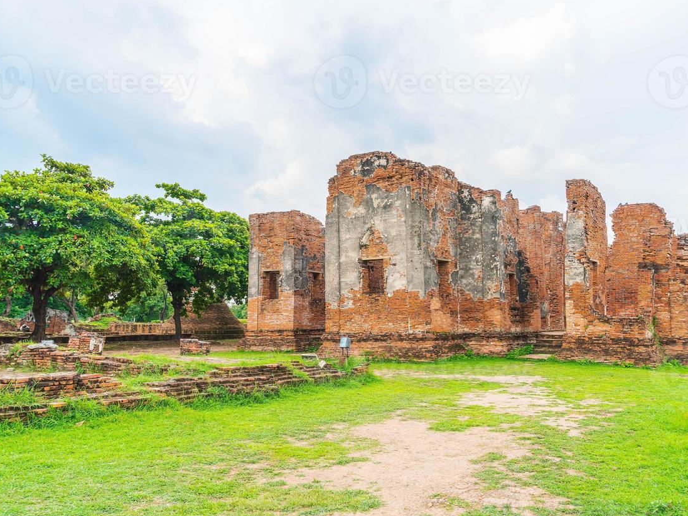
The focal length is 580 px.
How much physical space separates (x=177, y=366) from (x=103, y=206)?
9.91 metres

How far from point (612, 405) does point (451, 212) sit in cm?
1240

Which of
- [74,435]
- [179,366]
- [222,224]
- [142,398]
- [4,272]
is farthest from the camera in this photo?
[222,224]

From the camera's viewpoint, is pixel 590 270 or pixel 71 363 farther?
pixel 590 270

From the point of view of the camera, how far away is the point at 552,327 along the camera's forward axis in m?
26.1

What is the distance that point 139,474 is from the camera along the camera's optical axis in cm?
590

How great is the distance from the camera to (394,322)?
63.6 ft

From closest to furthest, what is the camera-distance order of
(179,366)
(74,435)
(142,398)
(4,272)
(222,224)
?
1. (74,435)
2. (142,398)
3. (179,366)
4. (4,272)
5. (222,224)

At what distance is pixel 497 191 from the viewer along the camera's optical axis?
21999 millimetres

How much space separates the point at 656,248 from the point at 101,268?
19.8 m

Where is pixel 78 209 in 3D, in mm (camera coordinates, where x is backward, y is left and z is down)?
(-18936, 8361, -1527)

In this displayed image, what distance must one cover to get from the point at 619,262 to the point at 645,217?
6.58 feet

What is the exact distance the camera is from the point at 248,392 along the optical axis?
35.5 ft

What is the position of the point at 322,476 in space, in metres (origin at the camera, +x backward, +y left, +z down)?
(-5.92, 0.20, 2.19)

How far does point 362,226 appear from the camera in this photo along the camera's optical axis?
66.8 ft

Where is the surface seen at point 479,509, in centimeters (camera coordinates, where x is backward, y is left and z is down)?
(-487, -115, 212)

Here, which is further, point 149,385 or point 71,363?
point 71,363

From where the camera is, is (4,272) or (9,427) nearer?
(9,427)

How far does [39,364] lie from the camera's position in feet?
46.6

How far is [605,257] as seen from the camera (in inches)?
843

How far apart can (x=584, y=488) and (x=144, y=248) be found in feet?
66.6

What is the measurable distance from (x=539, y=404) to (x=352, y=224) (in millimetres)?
11474

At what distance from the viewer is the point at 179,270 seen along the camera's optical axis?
25149mm
